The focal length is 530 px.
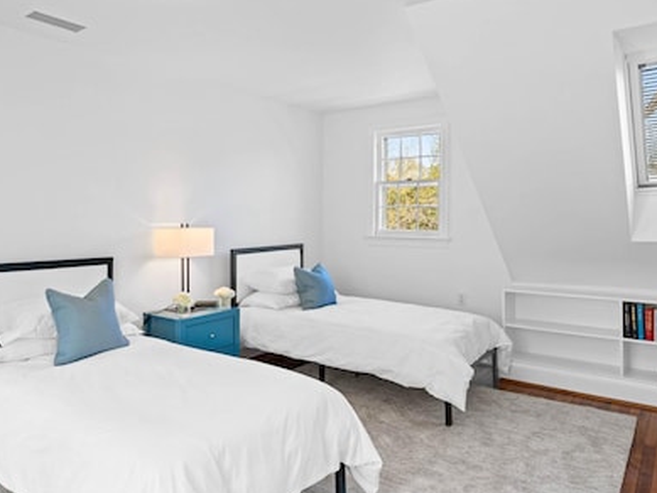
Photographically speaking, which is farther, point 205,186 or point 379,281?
point 379,281

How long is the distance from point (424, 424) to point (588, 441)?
958 millimetres

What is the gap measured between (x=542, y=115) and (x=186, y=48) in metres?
2.30

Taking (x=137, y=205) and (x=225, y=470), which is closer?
(x=225, y=470)

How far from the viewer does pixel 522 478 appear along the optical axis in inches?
111

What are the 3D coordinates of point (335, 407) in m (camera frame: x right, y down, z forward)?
(0.03, 0.70, 2.38)

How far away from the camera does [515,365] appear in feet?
14.6

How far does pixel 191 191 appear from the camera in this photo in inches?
168

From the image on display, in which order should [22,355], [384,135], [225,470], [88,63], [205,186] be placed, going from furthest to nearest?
1. [384,135]
2. [205,186]
3. [88,63]
4. [22,355]
5. [225,470]

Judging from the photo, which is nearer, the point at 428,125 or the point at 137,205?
the point at 137,205

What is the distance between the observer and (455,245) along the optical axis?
4.91 metres

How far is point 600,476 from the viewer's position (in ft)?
9.35

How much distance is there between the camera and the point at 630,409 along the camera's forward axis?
153 inches

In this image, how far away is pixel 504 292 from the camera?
176 inches

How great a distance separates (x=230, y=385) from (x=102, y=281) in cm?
146

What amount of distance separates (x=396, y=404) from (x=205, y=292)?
1792 millimetres

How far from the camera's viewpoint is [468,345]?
12.3 feet

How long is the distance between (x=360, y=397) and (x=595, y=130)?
7.78 feet

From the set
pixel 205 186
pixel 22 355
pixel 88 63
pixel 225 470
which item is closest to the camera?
pixel 225 470

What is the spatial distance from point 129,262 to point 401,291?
8.56 ft

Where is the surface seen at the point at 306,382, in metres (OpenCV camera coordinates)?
(-0.10, 0.61, 2.42)

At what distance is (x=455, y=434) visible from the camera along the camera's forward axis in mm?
3344

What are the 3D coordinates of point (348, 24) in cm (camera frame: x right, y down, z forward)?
(12, -129, 302)
